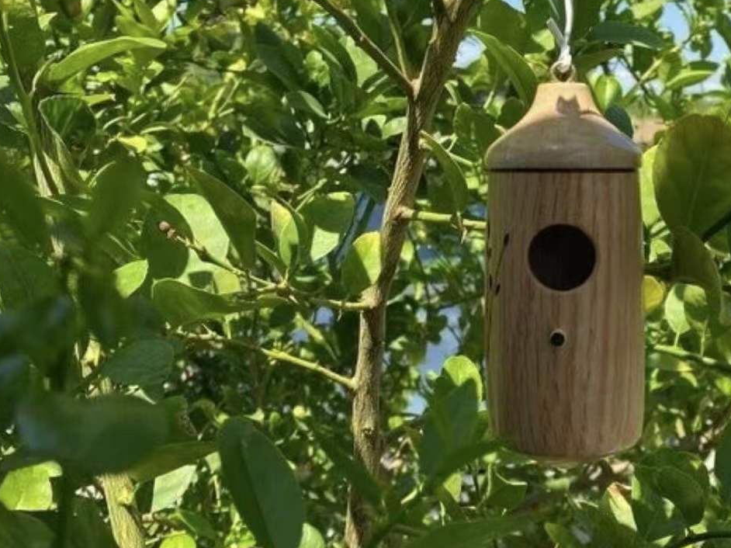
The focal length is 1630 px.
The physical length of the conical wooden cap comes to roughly 6 cm.
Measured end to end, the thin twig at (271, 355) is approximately 9 cm.
